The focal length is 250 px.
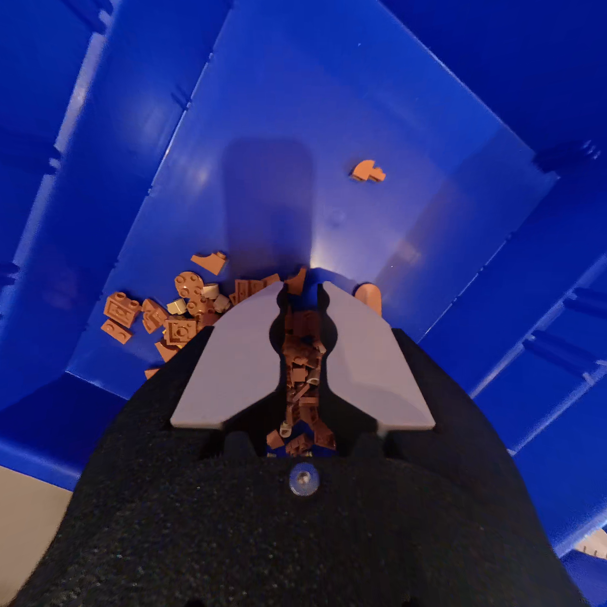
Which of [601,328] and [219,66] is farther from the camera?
[219,66]

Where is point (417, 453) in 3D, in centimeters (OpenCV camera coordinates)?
(2.6, 3.4, 5.8)

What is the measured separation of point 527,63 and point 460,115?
0.095 feet

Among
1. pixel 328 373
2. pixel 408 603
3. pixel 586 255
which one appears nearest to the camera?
pixel 408 603

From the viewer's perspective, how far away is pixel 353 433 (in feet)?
0.23

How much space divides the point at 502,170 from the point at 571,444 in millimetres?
132

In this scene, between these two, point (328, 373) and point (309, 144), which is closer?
point (328, 373)

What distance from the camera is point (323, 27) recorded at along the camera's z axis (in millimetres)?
117

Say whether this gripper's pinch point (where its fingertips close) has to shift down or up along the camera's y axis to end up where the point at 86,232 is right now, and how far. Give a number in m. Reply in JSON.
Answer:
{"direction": "up", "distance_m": 0.023}

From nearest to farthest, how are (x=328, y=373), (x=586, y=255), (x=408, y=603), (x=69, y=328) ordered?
(x=408, y=603) → (x=328, y=373) → (x=586, y=255) → (x=69, y=328)

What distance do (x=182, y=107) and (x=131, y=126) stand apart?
0.03 m

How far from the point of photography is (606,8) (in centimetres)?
7.8

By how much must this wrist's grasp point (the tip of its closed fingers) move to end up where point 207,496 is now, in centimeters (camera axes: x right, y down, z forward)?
(-1.7, 4.5, -9.7)

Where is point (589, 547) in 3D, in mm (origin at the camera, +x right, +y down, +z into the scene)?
(195, 166, 173)

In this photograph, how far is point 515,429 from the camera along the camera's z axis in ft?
0.34

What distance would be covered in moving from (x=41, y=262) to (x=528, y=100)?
22.2 centimetres

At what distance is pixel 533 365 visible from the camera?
108mm

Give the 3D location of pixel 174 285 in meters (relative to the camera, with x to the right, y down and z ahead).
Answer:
(-0.077, -0.011, 0.150)

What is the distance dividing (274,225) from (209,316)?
65 millimetres

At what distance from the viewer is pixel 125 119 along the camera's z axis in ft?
0.33

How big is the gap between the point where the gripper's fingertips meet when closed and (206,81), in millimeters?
109

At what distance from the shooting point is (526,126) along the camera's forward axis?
0.13 metres

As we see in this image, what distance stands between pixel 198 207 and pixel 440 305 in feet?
0.51

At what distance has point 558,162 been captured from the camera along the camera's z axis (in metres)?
0.13

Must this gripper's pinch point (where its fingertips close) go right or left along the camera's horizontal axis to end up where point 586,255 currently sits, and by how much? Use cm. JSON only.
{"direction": "right", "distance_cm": 12.4}

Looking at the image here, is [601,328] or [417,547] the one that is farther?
[601,328]

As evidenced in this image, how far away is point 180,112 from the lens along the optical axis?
0.12 m
